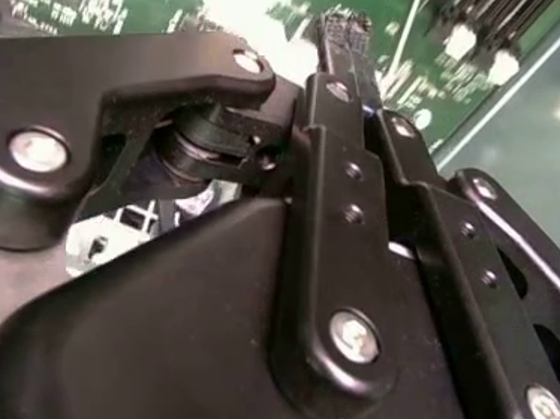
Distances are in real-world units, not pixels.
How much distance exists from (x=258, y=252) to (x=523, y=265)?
5.7 centimetres

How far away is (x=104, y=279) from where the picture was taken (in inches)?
2.71

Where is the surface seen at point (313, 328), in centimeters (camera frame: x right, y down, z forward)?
(0.4, 1.3, 6.7)

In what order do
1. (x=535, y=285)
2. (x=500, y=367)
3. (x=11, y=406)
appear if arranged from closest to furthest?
(x=11, y=406), (x=500, y=367), (x=535, y=285)

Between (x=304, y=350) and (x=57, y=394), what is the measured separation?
2.5 cm

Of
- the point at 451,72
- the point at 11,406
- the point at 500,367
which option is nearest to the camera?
the point at 11,406

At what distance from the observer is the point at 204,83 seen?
0.345ft

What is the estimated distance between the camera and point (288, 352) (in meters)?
0.07

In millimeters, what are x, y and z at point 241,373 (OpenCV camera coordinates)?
(-4, 18, 67)

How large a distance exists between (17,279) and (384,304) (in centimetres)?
4.5

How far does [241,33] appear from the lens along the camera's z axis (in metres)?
0.23

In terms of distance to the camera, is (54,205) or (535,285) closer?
(54,205)

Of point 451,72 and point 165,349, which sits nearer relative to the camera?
point 165,349

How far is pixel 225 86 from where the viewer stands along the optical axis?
10.9 cm

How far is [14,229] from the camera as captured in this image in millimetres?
71

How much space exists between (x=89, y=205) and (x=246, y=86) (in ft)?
0.12

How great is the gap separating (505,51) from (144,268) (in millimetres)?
182

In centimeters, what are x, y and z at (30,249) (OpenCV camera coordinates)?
(-3.1, 0.5, 7.5)

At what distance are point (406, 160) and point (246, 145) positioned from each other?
0.03 meters

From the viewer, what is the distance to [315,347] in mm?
65

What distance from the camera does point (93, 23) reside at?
0.732ft

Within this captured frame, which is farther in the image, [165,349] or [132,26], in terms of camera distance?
[132,26]

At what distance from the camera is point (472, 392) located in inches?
3.08
